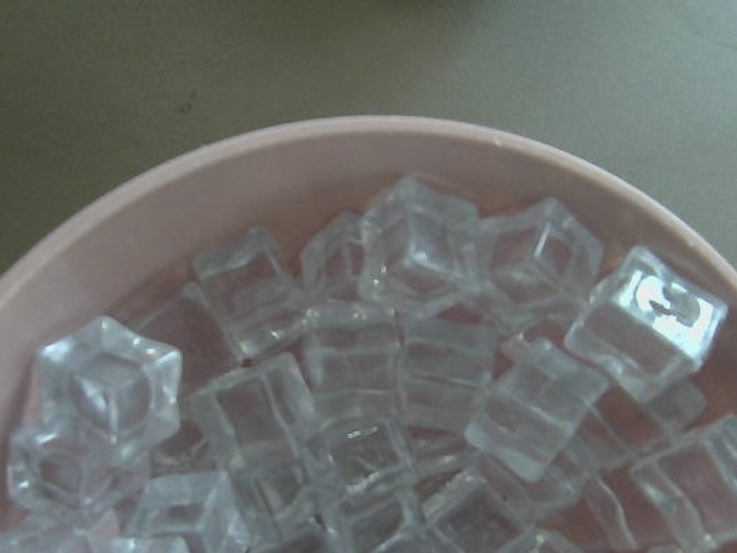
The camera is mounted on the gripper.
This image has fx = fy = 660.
How wide is the ice located at <647, 326>, for grasping purposes? Give it in inches.
roughly 1.1 inches

